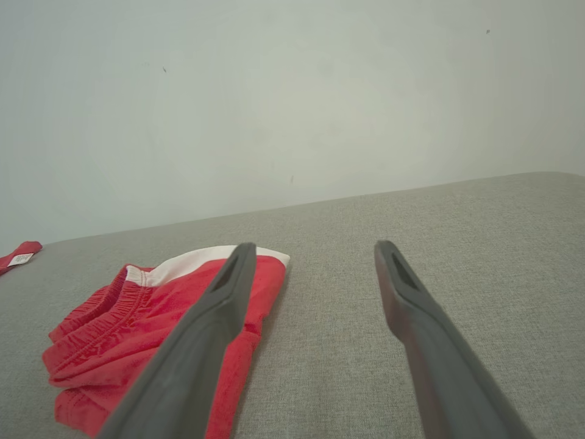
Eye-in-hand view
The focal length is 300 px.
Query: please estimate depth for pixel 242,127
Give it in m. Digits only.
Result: 0.612
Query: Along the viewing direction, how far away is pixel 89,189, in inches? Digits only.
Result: 28.7
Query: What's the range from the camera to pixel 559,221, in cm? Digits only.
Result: 28.3
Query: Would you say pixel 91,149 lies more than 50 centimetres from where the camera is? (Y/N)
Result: Y
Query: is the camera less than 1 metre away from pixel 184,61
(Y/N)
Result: Y
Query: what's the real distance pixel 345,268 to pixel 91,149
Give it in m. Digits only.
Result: 0.653
